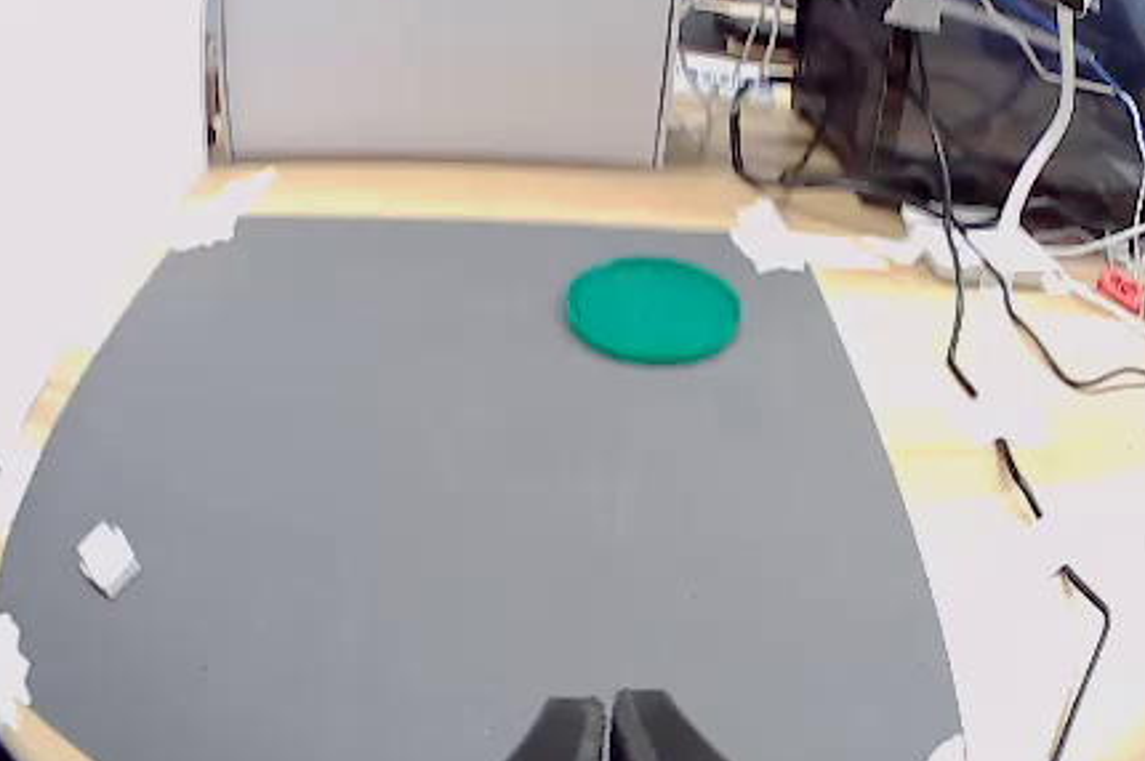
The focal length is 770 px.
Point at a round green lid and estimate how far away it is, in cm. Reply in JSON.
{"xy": [653, 307], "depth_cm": 37.8}
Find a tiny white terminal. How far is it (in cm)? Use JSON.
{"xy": [105, 562], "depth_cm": 19.6}
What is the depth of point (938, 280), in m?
0.429
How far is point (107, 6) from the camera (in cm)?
30.3
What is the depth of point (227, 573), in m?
0.220
